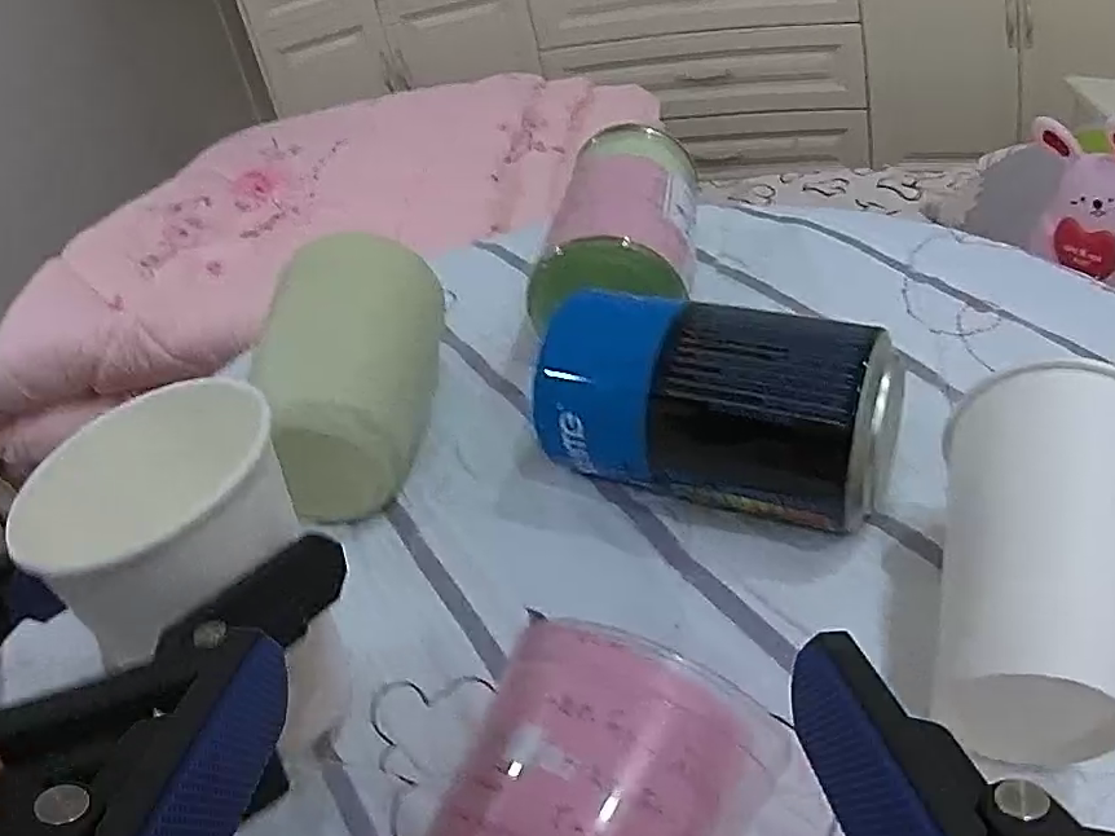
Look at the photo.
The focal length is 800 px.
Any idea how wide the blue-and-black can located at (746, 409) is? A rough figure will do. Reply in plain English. The true width of the blue-and-black can located at (746, 409) is 0.06 metres.
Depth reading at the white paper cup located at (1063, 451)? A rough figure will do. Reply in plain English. The camera's distance to the white paper cup located at (1063, 451) comes out to 0.16 metres.
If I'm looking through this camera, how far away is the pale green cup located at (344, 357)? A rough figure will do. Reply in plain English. From the lens, the pale green cup located at (344, 357) is about 0.28 metres away.
